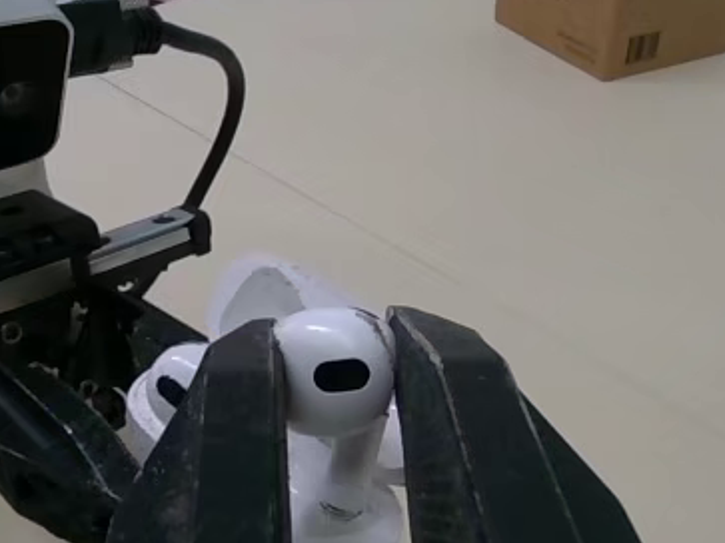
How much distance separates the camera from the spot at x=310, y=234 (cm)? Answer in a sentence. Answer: The spot at x=310, y=234 has a depth from the camera of 42.7 centimetres.
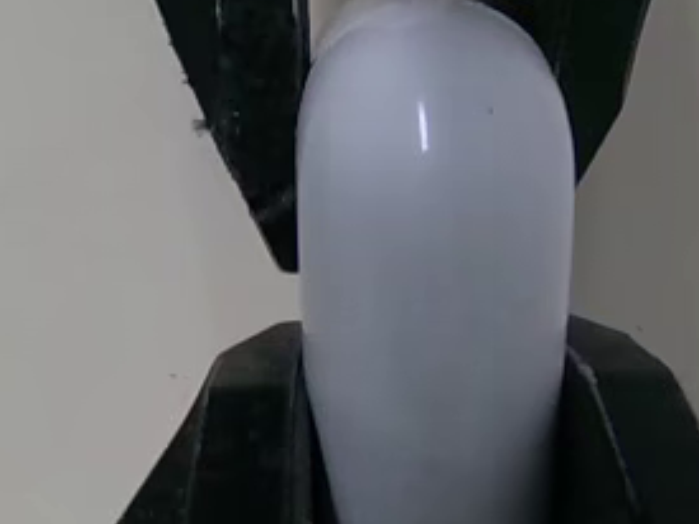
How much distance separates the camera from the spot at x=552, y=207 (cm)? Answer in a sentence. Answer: The spot at x=552, y=207 has a depth from the camera of 7.4 centimetres.
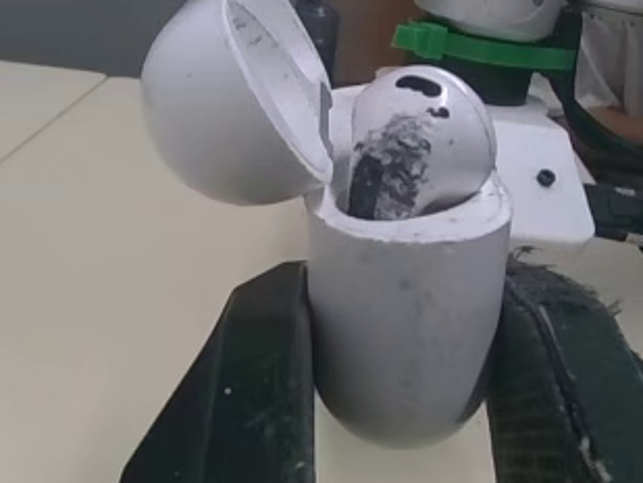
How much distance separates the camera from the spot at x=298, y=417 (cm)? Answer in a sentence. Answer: The spot at x=298, y=417 has a depth from the camera of 6.8 centimetres.
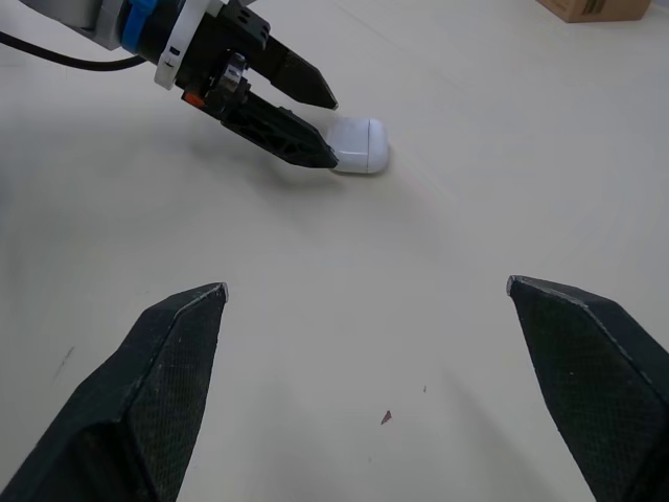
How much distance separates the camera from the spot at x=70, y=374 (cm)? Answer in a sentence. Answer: The spot at x=70, y=374 has a depth from the camera of 19.6 centimetres.
